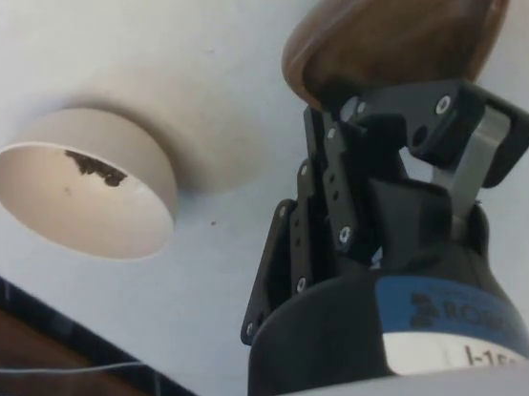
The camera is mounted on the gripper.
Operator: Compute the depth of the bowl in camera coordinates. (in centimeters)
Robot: 41.8
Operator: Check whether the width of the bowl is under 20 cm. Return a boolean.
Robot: True
